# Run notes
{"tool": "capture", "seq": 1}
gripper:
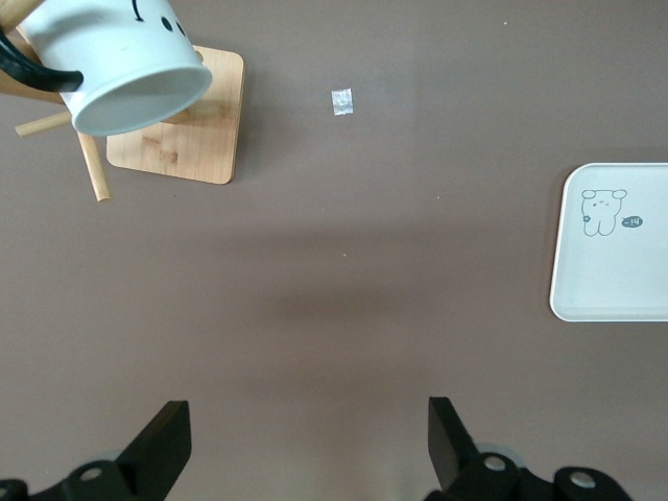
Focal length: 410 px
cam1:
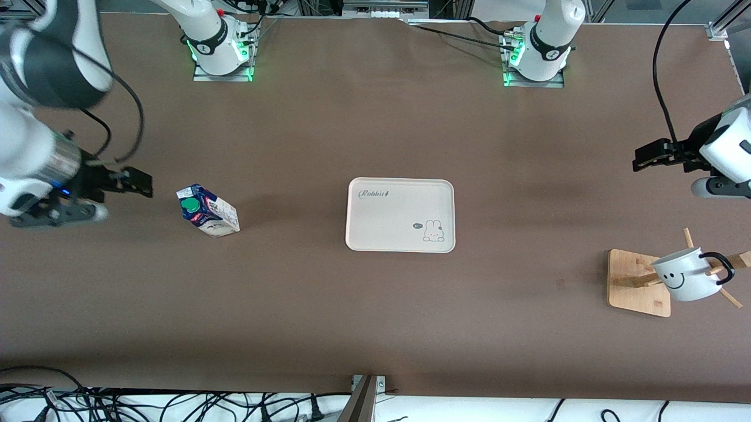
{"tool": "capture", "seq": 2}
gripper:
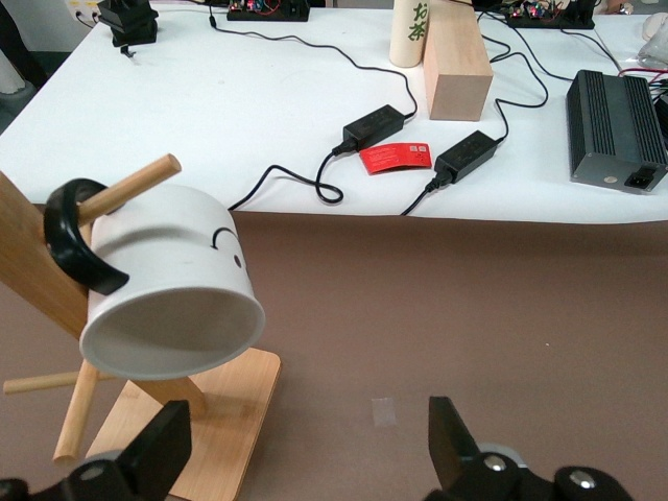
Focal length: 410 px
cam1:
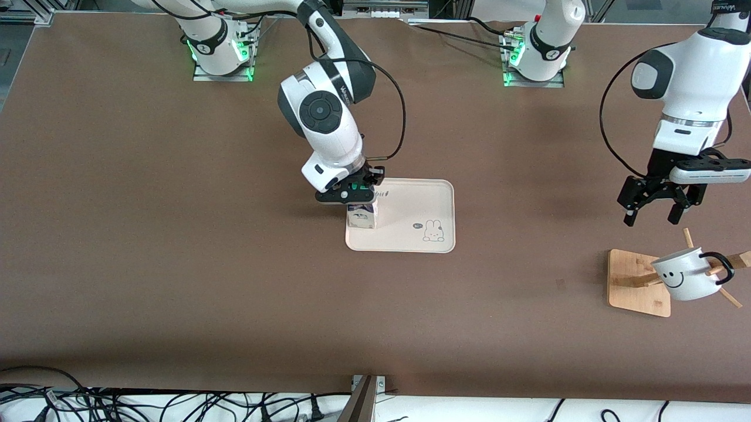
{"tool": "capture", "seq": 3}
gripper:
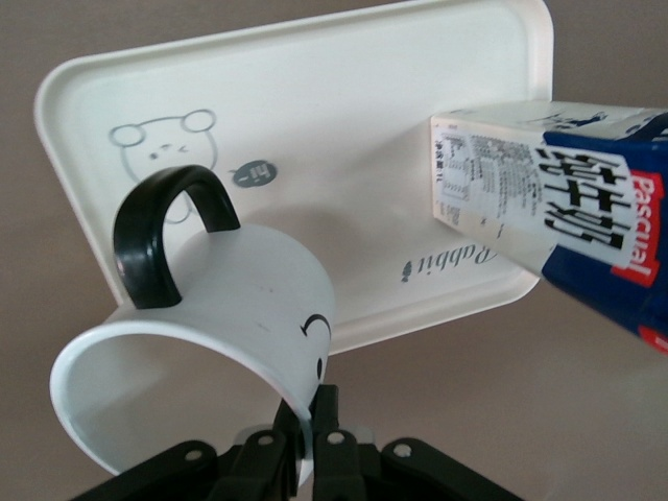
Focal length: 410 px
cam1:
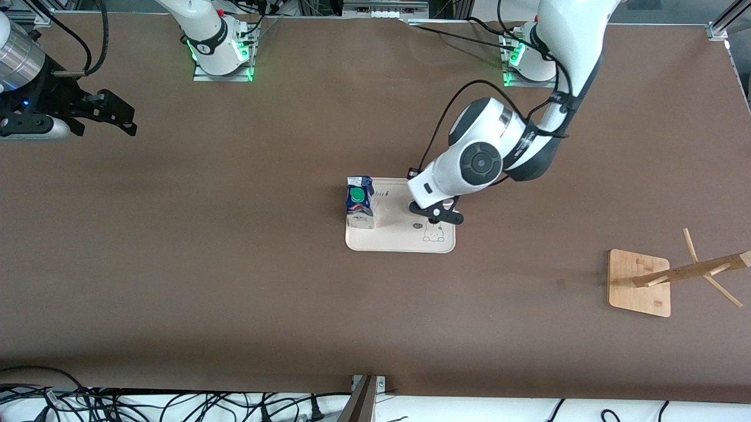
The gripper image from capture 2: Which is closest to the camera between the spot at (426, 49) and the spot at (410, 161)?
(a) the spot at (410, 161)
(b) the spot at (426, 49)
(a)
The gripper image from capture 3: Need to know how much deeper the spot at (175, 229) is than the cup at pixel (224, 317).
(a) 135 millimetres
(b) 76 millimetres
(a)
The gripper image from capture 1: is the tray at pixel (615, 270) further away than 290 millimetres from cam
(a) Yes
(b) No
(a)
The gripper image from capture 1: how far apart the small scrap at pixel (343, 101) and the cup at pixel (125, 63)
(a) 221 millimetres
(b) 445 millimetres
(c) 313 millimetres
(c)
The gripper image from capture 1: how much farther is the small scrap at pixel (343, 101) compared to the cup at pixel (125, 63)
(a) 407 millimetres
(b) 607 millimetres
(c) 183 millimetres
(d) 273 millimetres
(d)
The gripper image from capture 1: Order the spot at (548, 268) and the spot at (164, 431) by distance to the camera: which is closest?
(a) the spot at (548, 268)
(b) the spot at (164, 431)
(b)
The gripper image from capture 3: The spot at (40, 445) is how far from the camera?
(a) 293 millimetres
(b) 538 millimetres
(a)
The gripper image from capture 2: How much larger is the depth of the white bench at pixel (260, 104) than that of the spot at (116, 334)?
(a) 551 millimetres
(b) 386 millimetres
(a)
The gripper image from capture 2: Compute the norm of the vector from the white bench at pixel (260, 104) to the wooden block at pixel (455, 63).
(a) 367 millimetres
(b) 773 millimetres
(a)
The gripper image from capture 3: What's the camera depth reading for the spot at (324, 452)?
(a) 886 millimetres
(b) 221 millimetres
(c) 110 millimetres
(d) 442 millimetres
(c)
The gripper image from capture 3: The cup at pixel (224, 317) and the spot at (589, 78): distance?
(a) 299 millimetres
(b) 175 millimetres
(a)
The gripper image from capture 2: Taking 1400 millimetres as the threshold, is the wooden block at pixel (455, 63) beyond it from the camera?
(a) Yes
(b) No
(b)
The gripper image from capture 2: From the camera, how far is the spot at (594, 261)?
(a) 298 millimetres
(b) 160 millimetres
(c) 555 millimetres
(c)
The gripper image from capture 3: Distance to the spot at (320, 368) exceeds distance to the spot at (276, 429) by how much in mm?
27 millimetres
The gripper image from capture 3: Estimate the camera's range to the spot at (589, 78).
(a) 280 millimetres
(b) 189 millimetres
(a)
